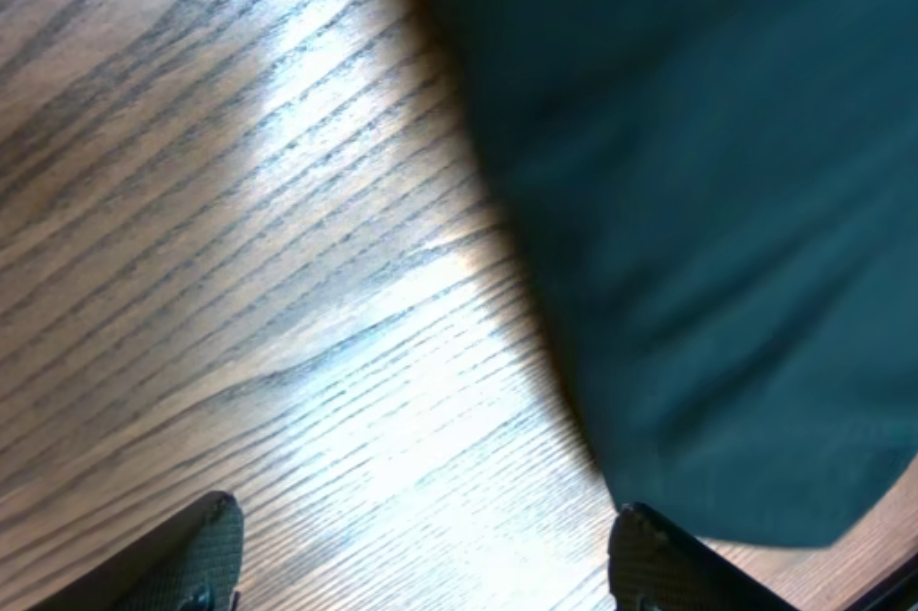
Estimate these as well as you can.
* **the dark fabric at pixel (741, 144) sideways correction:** 0.100 meters right
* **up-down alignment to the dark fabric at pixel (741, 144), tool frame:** 0.041 meters up
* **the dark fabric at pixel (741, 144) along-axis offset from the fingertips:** 0.120 meters
